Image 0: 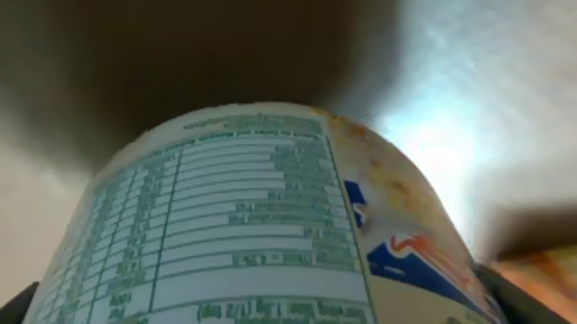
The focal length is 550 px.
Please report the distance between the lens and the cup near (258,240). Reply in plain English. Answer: The camera depth at the cup near (258,240) is 61 mm.
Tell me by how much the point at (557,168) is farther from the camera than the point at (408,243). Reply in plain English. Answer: The front-to-back separation from the point at (408,243) back to the point at (557,168) is 61 mm.
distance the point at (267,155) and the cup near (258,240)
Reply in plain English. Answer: The Euclidean distance from the point at (267,155) to the cup near (258,240) measures 15 mm.
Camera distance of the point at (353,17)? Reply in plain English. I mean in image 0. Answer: Looking through the camera, the point at (353,17) is about 88 mm away.
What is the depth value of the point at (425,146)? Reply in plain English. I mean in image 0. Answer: The point at (425,146) sits 115 mm from the camera.
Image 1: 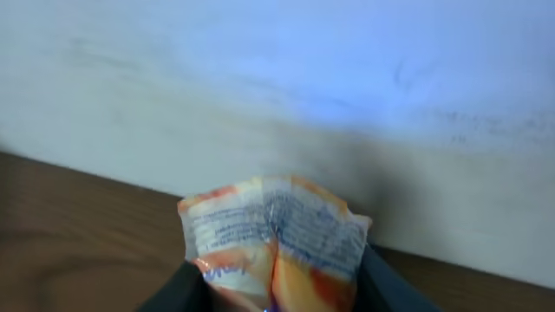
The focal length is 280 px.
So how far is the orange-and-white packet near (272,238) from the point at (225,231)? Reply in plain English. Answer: The 3D distance between the orange-and-white packet near (272,238) and the point at (225,231) comes to 11 mm.
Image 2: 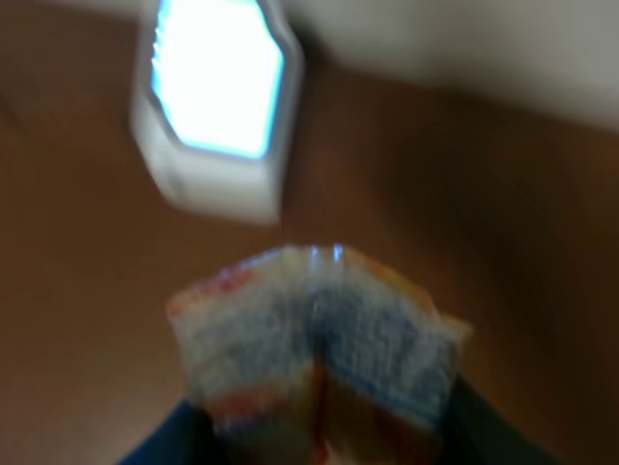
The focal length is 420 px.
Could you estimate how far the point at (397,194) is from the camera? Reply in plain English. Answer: Along the camera's viewing axis, the point at (397,194) is 330 mm out.
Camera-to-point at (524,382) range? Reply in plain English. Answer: The distance from the camera to the point at (524,382) is 310 mm.
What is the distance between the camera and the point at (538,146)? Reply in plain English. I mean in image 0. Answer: From the look of it, the point at (538,146) is 121 mm from the camera.
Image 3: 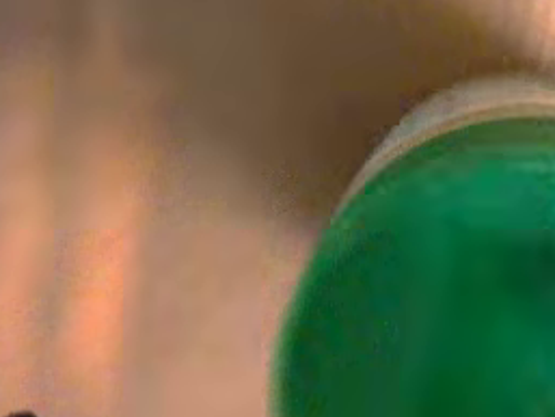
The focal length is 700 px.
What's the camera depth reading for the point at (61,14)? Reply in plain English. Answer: Seen from the camera, the point at (61,14) lies at a depth of 180 mm.
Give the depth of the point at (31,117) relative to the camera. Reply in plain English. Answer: Measured from the camera, the point at (31,117) is 189 mm away.
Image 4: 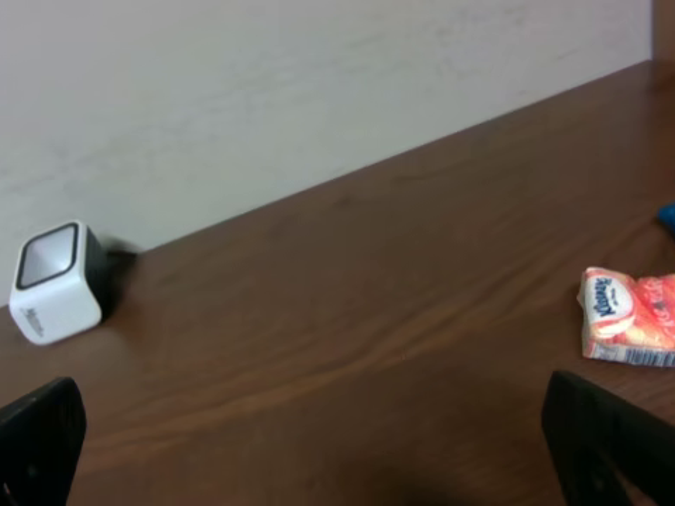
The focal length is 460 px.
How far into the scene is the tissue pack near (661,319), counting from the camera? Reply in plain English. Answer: The tissue pack near (661,319) is at a depth of 262 mm.
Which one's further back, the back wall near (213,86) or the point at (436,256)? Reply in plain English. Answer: Between the back wall near (213,86) and the point at (436,256), the object deeper in the scene is the back wall near (213,86).
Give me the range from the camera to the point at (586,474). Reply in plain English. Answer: The image puts the point at (586,474) at a depth of 86 mm.
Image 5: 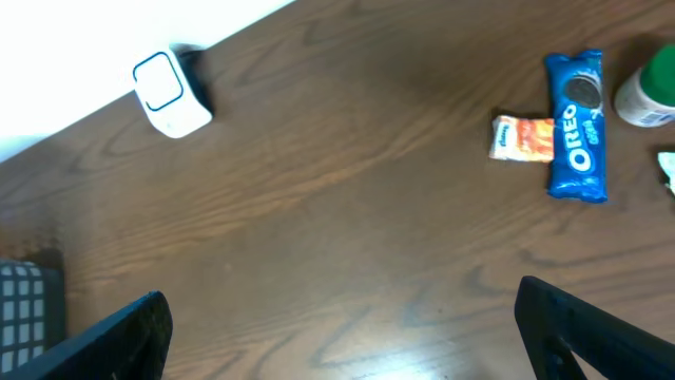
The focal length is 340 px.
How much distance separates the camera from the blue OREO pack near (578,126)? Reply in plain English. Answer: The distance from the camera to the blue OREO pack near (578,126) is 422 mm.
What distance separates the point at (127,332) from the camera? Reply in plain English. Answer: From where the picture was taken, the point at (127,332) is about 77 mm away.
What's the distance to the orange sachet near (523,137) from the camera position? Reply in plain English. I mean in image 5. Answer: The orange sachet near (523,137) has a depth from the camera of 436 mm.
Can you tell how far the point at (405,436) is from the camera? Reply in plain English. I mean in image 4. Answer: Looking through the camera, the point at (405,436) is about 275 mm away.
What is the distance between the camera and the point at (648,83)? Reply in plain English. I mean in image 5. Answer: The camera sees the point at (648,83) at a depth of 375 mm.
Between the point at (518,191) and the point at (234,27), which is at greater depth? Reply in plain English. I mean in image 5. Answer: Between the point at (518,191) and the point at (234,27), the greater distance from the camera belongs to the point at (234,27).
